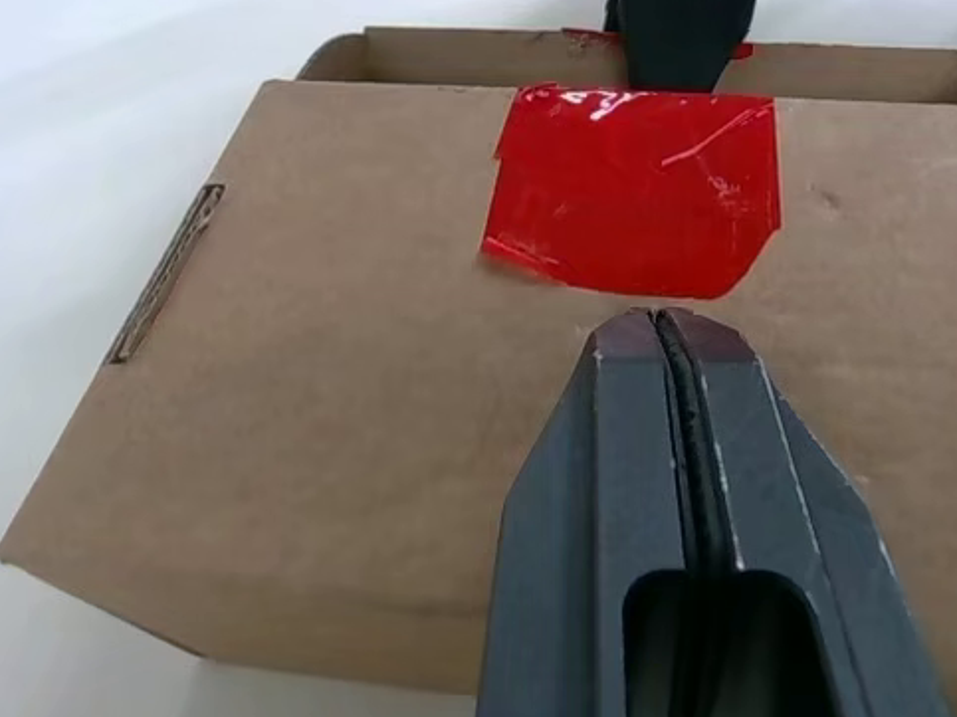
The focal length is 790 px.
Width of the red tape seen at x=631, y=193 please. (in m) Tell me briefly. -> I'd say 0.043 m.
